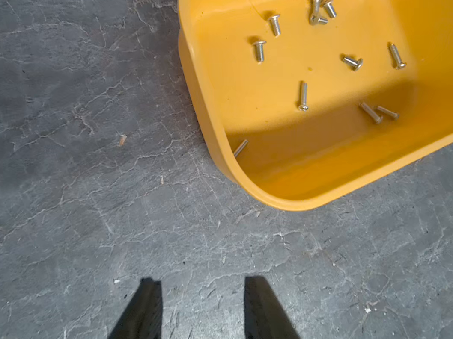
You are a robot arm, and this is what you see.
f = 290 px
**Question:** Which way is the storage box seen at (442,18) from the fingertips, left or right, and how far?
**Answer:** 216 mm right

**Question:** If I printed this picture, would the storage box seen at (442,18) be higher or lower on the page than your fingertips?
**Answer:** higher

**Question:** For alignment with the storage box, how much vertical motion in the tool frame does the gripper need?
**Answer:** 60 mm up

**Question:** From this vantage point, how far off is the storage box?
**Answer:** 252 mm

